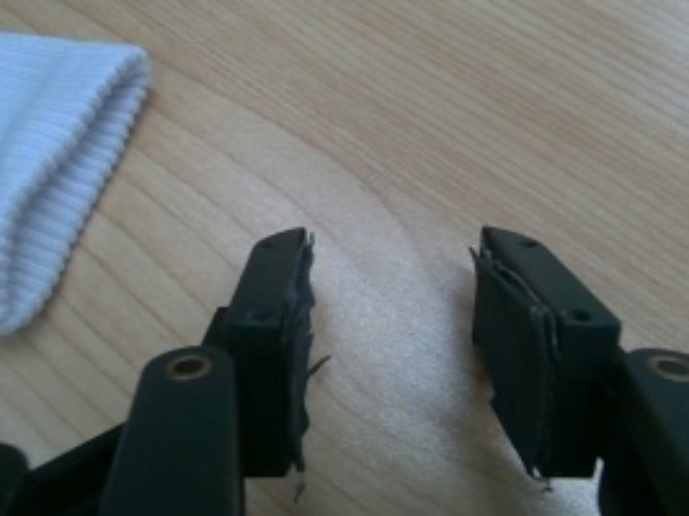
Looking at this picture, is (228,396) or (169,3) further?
(169,3)

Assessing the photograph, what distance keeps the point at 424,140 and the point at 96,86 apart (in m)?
0.075

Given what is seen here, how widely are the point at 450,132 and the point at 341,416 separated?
6.8 cm

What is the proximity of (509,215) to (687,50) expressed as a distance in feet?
0.214

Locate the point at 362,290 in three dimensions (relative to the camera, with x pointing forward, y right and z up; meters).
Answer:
(0.118, 0.004, -0.007)

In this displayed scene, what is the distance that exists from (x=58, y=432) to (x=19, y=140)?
6.1 cm

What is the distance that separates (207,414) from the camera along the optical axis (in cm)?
6.1

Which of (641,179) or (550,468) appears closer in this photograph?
(550,468)

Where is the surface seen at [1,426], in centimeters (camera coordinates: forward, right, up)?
(11.1, -6.8, -3.3)

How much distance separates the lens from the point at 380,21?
143 mm

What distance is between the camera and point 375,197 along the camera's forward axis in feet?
0.410

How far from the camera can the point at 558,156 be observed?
0.415ft

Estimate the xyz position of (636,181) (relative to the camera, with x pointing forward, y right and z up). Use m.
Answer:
(0.123, 0.065, 0.017)

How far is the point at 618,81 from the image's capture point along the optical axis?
13.3 cm

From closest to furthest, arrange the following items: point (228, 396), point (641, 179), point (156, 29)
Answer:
point (228, 396), point (641, 179), point (156, 29)

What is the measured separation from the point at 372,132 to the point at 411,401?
0.061 meters

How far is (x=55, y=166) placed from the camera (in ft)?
0.390

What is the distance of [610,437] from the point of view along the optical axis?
71mm

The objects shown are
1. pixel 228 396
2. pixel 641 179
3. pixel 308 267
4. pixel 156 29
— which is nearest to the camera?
pixel 228 396

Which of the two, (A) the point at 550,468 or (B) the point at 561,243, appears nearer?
(A) the point at 550,468

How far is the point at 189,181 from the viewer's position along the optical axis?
5.07 inches

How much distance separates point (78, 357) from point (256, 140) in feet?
0.200

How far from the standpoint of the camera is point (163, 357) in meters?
0.070
